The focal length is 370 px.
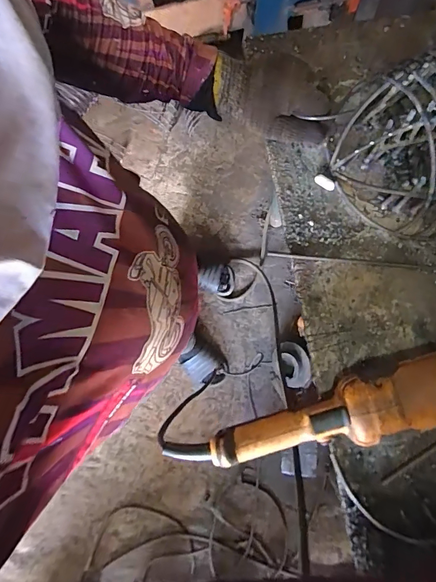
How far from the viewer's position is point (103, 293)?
12.03 inches

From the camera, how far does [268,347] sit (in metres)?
1.296

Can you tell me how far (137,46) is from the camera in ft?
1.139

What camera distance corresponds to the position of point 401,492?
411 millimetres

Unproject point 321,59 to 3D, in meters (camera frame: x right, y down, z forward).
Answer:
(0.136, -0.306, 0.425)

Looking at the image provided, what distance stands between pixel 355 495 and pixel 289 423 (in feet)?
0.353

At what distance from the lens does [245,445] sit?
0.385 m

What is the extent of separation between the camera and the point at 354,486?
41.4 cm

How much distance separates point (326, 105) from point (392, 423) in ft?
1.057

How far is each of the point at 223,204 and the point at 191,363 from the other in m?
0.545

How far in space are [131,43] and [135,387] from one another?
0.327m

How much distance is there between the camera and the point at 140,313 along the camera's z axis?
0.332 meters

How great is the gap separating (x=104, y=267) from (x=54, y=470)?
152 mm

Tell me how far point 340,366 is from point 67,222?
31.1cm

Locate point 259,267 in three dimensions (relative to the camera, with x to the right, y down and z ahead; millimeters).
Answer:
(153, -97, 1307)

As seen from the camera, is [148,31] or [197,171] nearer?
[148,31]

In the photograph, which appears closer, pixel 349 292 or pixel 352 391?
pixel 352 391

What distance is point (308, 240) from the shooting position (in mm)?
424

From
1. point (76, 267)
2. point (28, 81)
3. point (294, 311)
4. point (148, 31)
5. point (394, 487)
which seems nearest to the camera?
point (28, 81)

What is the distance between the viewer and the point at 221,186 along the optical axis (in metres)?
1.351

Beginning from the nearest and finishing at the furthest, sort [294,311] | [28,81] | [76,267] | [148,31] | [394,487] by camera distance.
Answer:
[28,81] < [76,267] < [148,31] < [394,487] < [294,311]

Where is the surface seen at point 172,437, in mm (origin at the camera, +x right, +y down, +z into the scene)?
(-124, 435, 1377)

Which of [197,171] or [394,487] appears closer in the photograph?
[394,487]
